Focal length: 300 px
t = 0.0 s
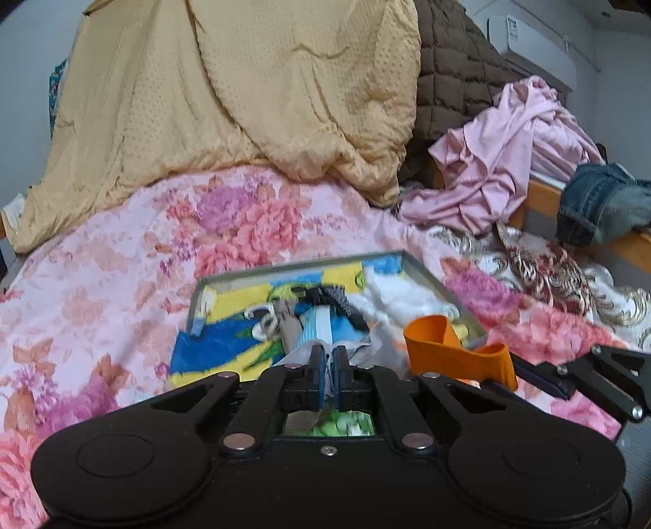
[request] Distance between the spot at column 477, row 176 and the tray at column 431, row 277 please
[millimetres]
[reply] 261
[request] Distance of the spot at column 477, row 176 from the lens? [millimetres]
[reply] 528
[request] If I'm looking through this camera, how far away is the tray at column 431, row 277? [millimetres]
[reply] 439
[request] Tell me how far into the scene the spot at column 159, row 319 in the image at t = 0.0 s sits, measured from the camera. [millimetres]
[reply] 387
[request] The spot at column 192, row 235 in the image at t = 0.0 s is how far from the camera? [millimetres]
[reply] 548
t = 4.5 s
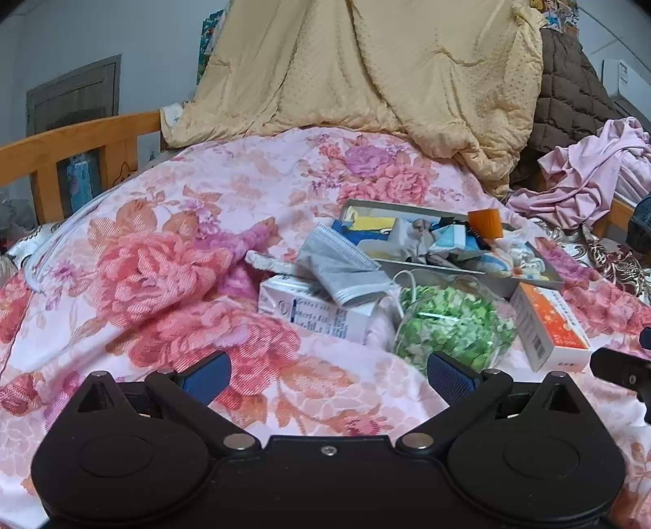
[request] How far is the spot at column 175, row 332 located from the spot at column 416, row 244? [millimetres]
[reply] 323
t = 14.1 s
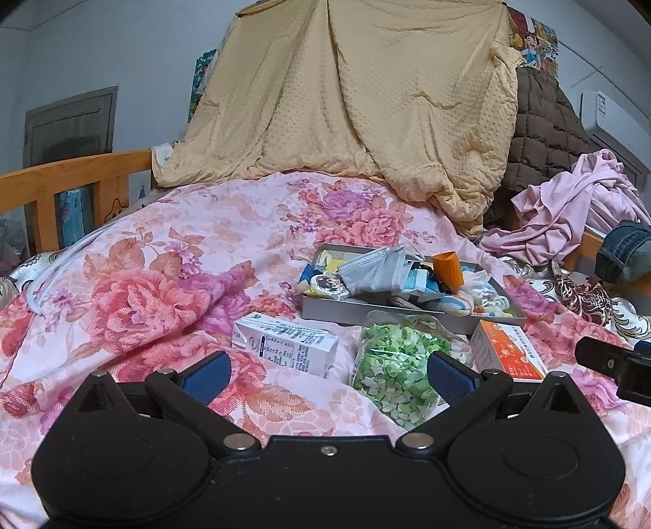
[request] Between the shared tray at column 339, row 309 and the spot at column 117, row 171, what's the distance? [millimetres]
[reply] 572
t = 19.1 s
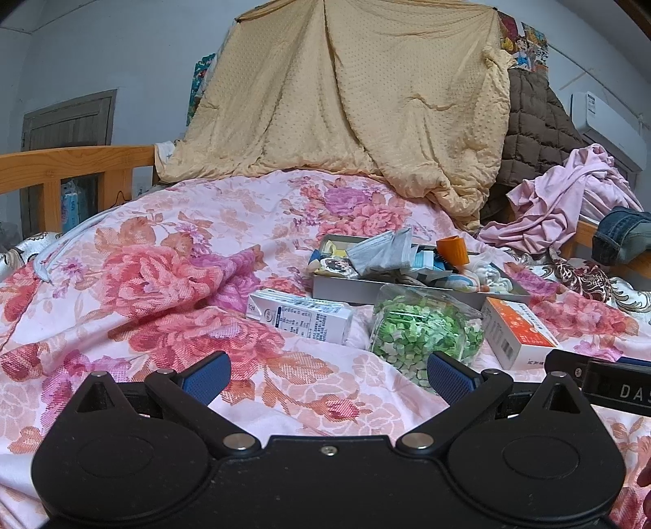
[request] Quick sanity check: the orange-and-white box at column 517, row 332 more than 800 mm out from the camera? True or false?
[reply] False.
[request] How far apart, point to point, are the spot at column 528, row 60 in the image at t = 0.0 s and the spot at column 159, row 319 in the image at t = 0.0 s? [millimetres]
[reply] 1871
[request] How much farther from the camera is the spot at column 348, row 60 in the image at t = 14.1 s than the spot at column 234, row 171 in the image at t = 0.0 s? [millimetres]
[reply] 276
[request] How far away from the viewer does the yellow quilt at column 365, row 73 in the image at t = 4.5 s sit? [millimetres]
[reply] 820
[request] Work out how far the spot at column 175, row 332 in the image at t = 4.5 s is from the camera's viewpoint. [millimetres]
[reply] 223
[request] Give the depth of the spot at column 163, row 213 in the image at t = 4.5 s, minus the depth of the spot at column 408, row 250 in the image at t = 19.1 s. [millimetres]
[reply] -96
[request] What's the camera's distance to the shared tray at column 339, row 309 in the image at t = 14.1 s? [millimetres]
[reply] 409
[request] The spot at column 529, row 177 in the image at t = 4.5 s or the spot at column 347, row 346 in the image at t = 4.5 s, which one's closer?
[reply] spot at column 347, row 346 in the image at t = 4.5 s
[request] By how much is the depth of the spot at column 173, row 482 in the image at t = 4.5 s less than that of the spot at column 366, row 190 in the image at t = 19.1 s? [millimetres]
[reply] 797
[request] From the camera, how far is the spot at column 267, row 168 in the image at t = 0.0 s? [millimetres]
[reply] 671
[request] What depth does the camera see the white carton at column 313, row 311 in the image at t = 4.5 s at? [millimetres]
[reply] 280
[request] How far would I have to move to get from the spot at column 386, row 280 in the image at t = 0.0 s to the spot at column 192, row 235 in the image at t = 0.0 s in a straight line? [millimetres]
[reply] 398
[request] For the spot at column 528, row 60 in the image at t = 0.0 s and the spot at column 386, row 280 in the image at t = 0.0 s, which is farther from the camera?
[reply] spot at column 528, row 60 in the image at t = 0.0 s
